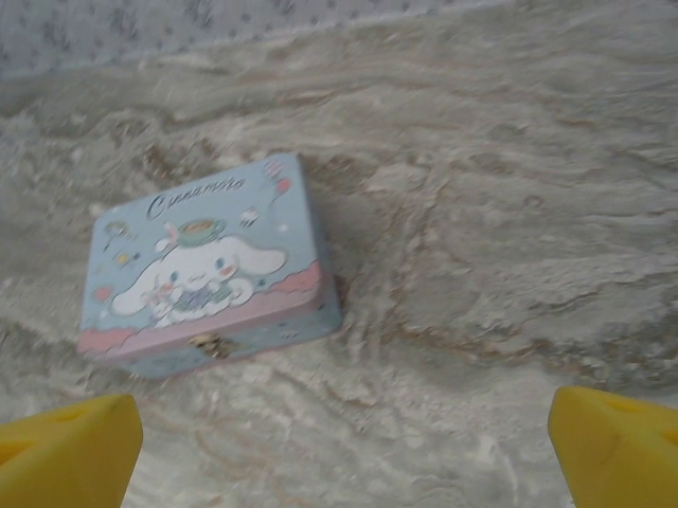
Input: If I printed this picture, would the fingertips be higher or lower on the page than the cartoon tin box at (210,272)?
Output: In the picture, the fingertips appear lower than the cartoon tin box at (210,272).
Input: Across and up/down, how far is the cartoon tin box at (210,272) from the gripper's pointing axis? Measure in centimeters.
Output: The alignment correction needed for the cartoon tin box at (210,272) in gripper coordinates is 8.9 cm left and 5.9 cm down.
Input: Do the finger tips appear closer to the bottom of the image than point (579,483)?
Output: No.
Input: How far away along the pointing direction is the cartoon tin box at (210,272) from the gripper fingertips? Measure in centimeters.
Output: About 18.1 cm along the axis.
